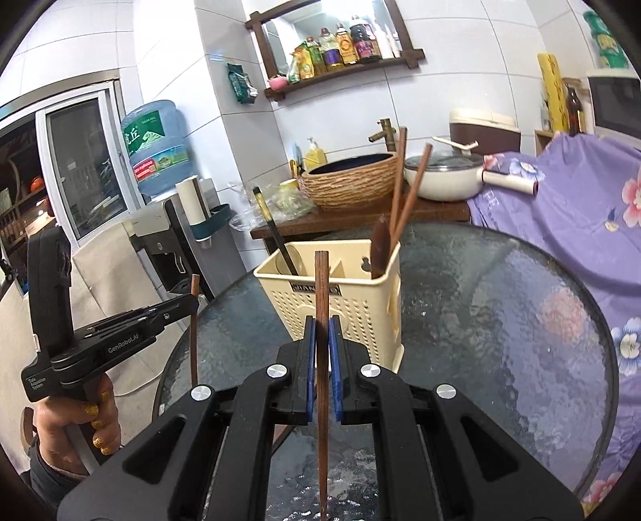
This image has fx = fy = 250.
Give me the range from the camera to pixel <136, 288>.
Roughly 89.6 cm from the viewpoint.
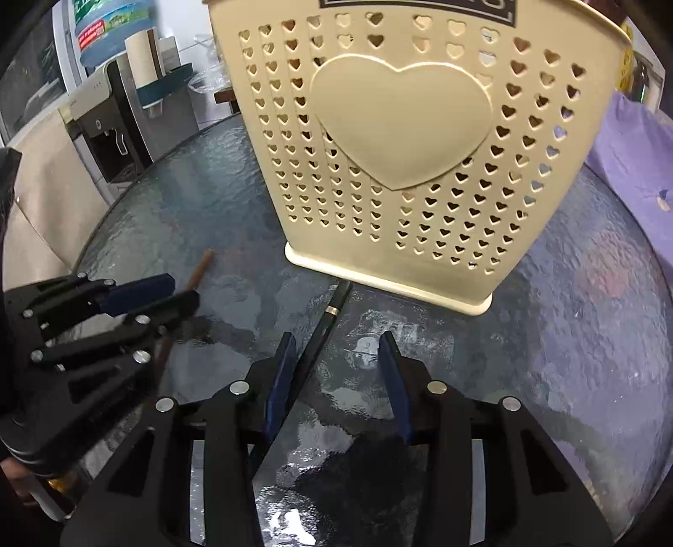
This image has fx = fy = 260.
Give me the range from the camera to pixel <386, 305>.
Roughly 14.2 cm from the viewpoint.
